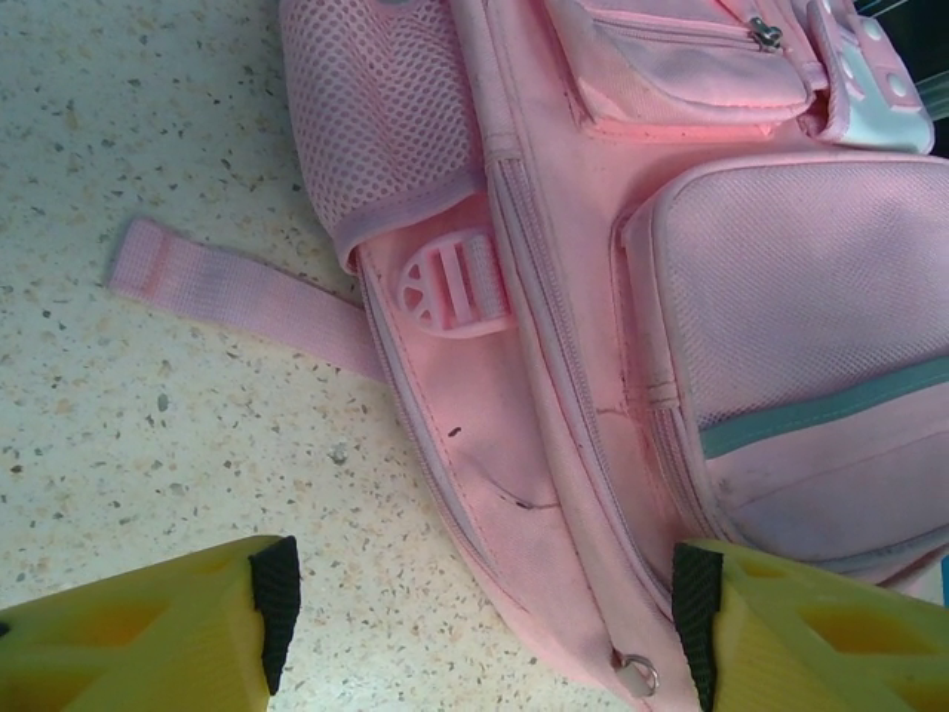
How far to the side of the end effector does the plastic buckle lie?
Left 1.0 centimetres
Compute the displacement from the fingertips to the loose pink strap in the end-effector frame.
Left 9.0 centimetres; up 0.5 centimetres; forward 12.1 centimetres
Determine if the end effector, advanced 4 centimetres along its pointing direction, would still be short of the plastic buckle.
Yes
